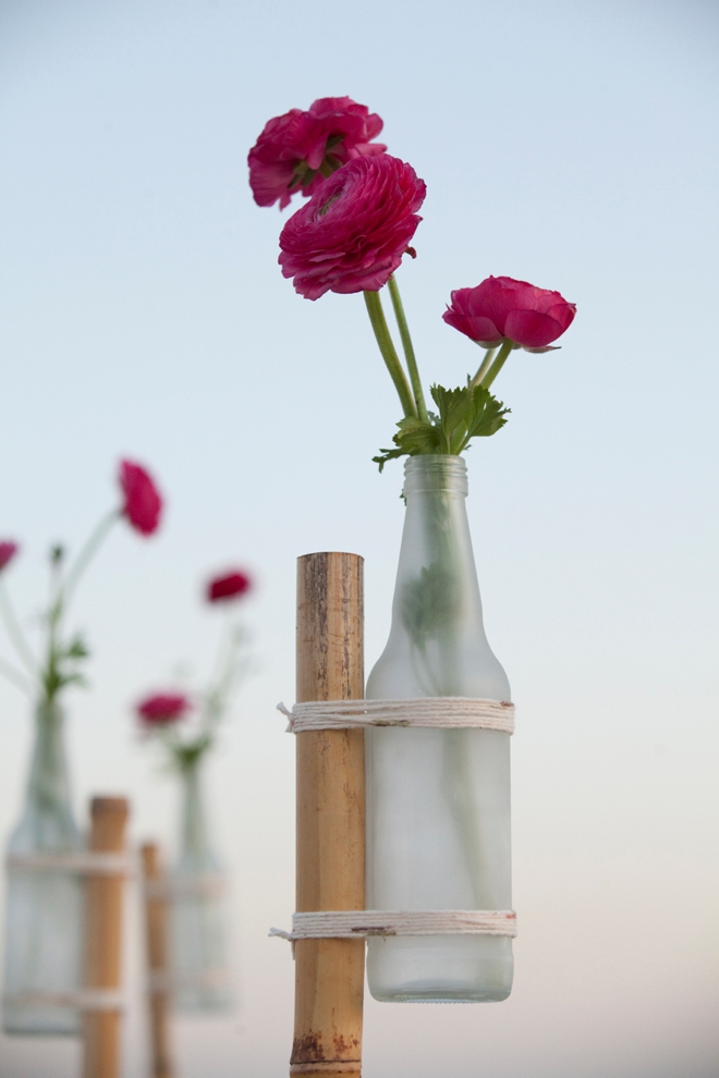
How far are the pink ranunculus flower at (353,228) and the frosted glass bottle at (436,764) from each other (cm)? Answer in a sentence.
The real-world distance between the pink ranunculus flower at (353,228) and the frosted glass bottle at (436,764) is approximately 25.2 cm.
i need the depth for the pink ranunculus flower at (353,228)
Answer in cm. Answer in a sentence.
The pink ranunculus flower at (353,228) lies at roughly 81.6 cm from the camera.
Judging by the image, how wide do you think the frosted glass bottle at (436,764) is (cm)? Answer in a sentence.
The physical width of the frosted glass bottle at (436,764) comes out to 6.5 cm.
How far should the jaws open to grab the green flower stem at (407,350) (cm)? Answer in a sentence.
The green flower stem at (407,350) measures 0.4 cm across.
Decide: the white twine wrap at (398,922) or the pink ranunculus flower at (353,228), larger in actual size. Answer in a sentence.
Of the white twine wrap at (398,922) and the pink ranunculus flower at (353,228), the object with the longer maximum extent is the white twine wrap.
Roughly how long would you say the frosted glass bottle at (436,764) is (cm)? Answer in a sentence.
In the real world, the longest dimension of the frosted glass bottle at (436,764) is about 25.1 cm.
